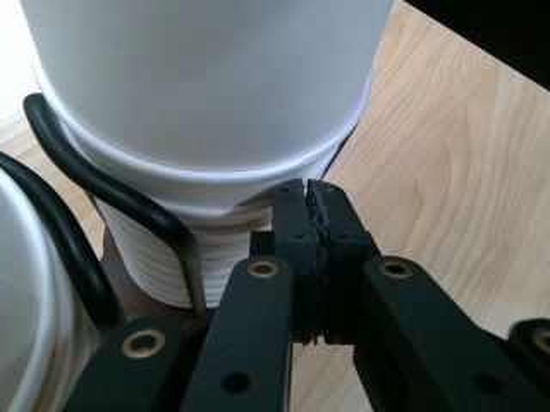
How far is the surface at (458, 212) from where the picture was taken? 27.3 cm
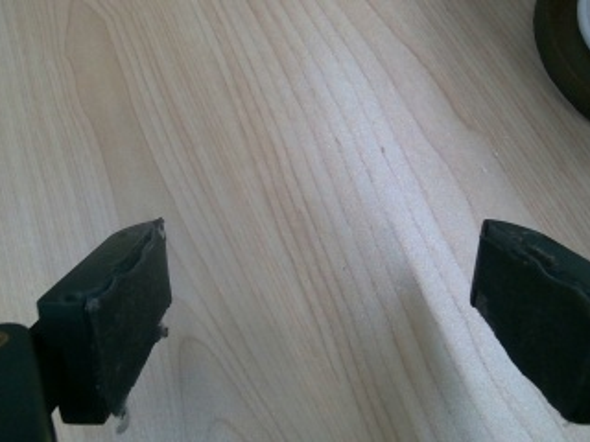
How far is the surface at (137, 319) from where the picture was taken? 7.8 cm
